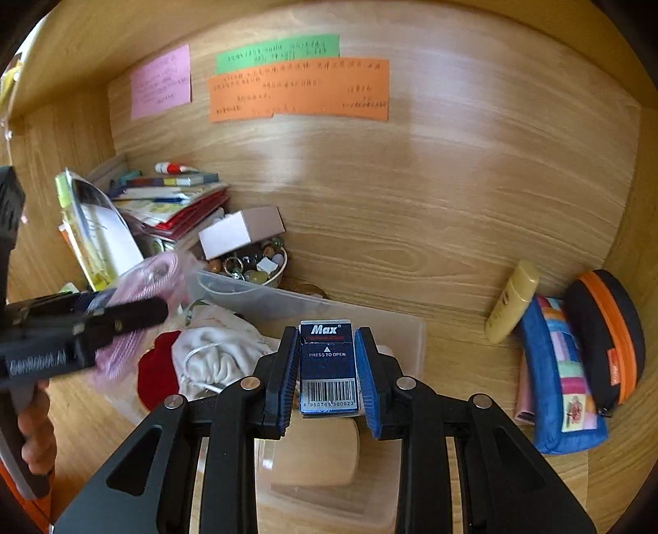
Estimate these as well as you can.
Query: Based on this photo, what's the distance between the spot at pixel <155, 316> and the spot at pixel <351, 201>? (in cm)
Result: 21.5 centimeters
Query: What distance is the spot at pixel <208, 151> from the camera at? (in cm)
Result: 27.6 centimeters
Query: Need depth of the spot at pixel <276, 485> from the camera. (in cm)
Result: 11.7 centimeters
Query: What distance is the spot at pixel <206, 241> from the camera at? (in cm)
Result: 26.0 centimeters
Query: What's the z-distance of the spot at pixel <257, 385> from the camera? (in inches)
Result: 3.0 inches
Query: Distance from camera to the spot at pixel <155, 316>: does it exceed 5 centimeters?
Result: Yes
